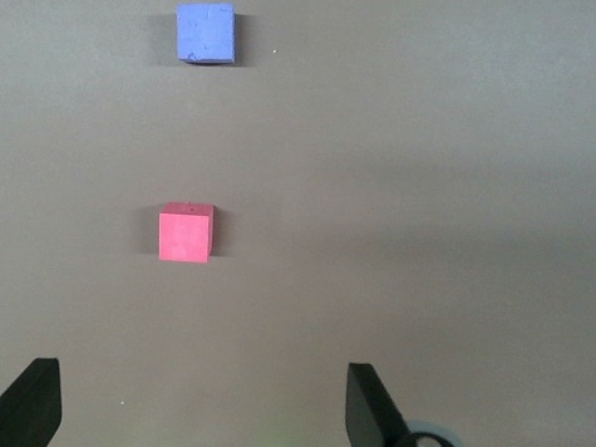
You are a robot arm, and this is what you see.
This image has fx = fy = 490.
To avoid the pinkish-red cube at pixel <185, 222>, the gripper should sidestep right.
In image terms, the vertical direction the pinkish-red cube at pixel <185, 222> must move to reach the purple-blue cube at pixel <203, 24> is up.
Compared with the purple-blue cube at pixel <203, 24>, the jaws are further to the right in the image.
